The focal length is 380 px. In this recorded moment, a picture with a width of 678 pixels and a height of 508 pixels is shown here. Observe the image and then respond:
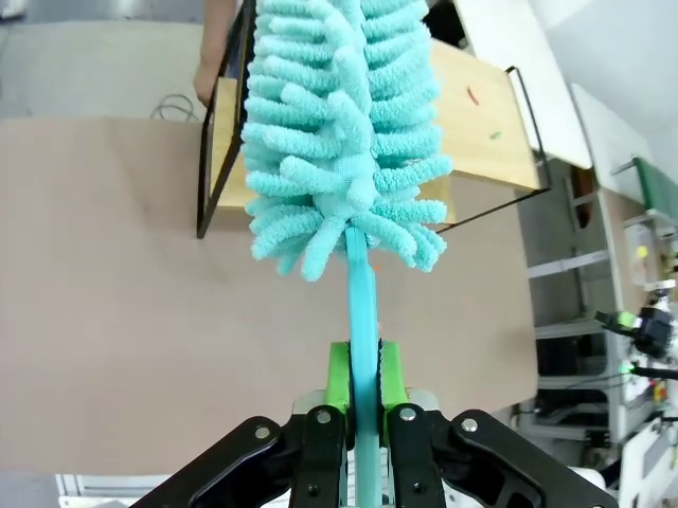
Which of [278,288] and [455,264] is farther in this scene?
[455,264]

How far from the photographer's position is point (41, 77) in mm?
1204

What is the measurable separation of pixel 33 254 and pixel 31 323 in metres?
0.109

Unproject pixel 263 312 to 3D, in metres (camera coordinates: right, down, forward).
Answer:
(-0.126, 0.088, 0.625)

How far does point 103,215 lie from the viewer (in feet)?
1.764

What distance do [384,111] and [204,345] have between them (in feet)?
1.751

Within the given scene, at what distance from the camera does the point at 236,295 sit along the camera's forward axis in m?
0.612

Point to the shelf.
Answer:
(482, 127)

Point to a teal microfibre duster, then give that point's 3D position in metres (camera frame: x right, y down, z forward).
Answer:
[339, 127], at (0.000, -0.042, 0.118)

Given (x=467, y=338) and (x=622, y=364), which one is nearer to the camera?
(x=467, y=338)

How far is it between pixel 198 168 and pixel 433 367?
1.933 feet

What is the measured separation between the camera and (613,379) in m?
1.418

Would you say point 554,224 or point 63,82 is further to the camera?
point 554,224

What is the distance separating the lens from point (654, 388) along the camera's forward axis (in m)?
1.534

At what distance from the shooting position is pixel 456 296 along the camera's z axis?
80.5 cm

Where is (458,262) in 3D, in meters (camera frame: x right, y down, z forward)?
(0.264, 0.007, 0.828)

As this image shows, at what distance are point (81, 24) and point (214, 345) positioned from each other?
1818mm

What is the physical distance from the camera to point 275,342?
624 mm

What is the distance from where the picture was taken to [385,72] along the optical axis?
12.7 cm
